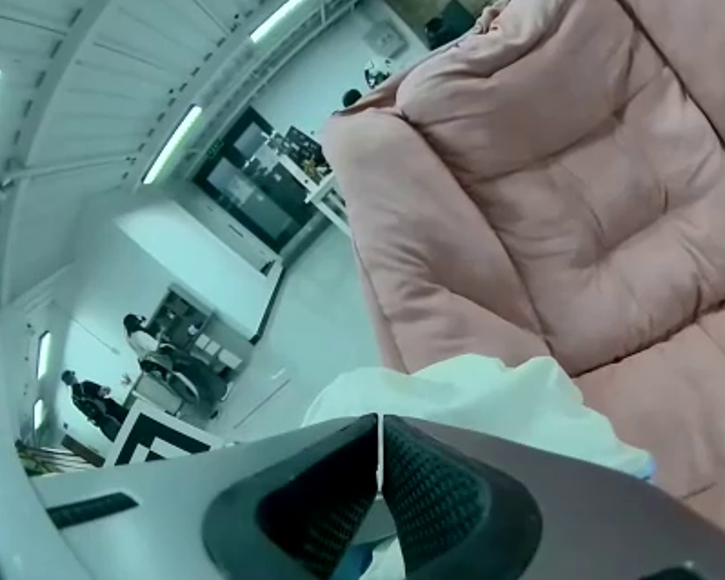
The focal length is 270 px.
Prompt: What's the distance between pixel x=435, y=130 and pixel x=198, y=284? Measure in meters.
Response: 3.64 meters

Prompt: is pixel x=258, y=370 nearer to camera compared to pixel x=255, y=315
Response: yep

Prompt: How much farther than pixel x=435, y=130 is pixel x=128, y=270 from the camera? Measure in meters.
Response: 2.49 meters

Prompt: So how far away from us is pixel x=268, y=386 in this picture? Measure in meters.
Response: 2.55 meters

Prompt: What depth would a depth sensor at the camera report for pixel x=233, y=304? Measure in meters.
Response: 3.51 meters

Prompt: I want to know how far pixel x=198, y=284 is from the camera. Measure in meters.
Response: 3.26 meters

